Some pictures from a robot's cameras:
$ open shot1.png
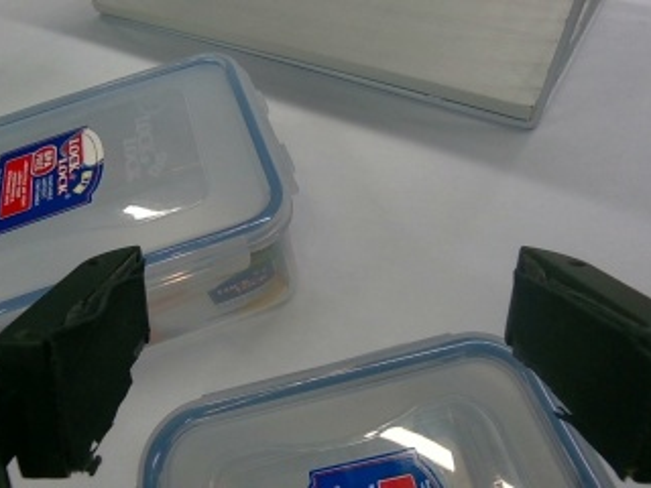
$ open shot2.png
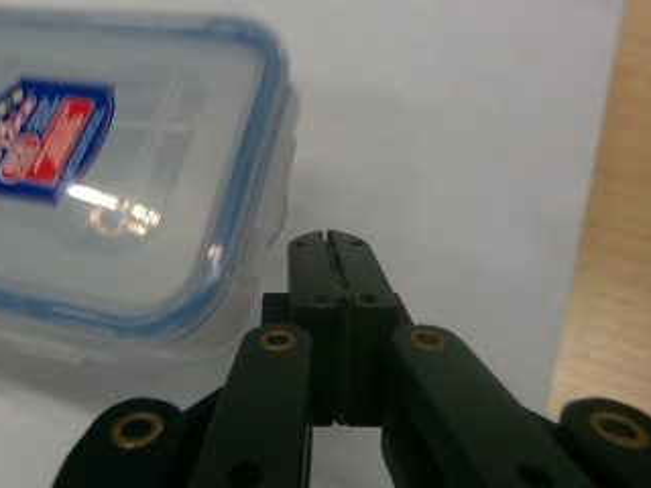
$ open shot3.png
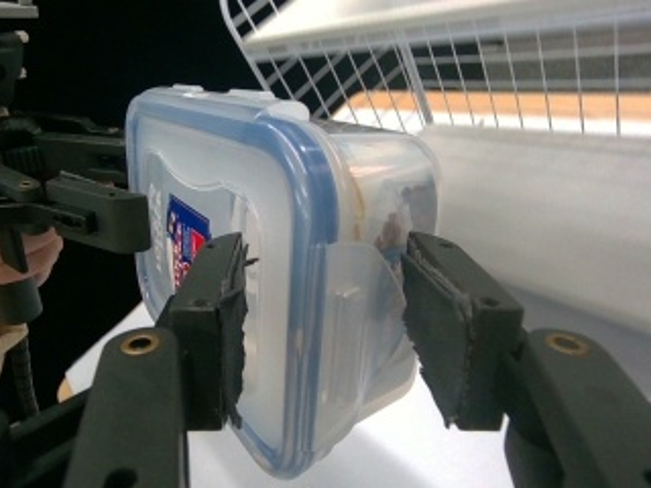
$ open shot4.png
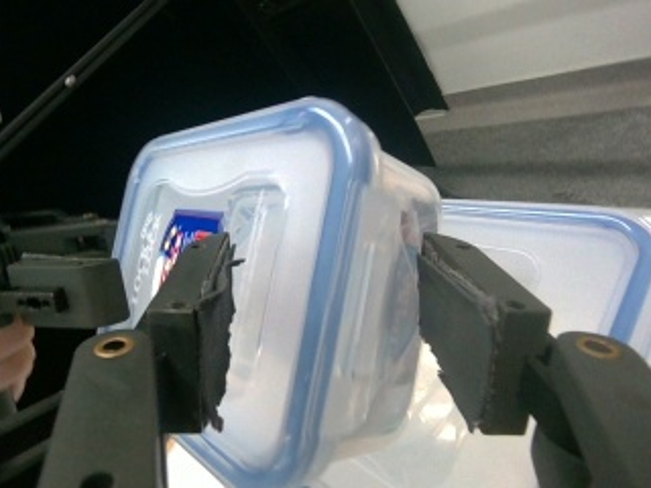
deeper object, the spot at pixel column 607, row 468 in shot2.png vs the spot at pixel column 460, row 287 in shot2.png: spot at pixel column 460, row 287 in shot2.png
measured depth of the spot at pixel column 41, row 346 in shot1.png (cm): 5.8
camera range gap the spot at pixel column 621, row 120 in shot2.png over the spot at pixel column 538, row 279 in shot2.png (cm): 3.4
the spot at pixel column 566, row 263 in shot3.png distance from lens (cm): 30.8
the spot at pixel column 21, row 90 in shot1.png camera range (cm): 34.4
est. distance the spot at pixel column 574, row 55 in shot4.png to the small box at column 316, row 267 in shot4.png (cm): 170.1
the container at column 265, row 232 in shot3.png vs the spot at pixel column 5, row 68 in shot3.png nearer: container at column 265, row 232 in shot3.png
